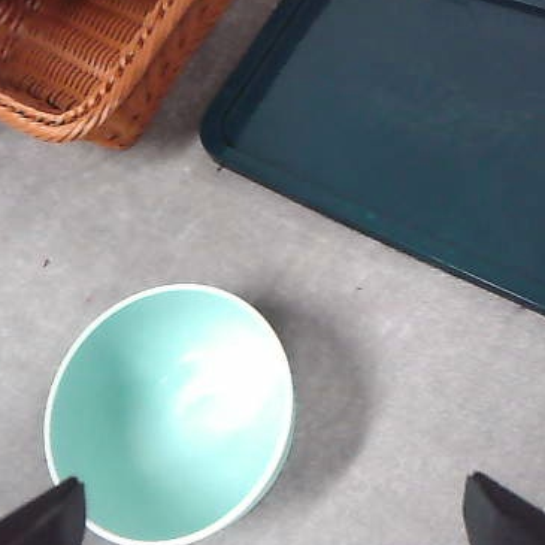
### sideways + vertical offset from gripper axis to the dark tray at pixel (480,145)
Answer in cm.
11 cm to the right and 4 cm up

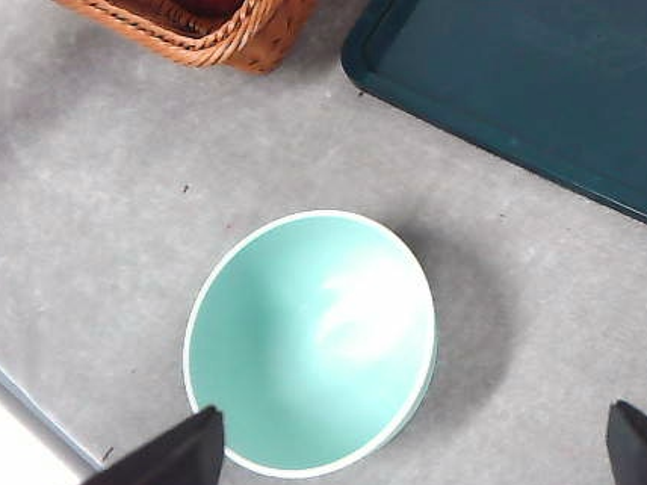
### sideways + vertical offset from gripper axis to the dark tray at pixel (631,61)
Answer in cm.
11 cm to the right and 4 cm up

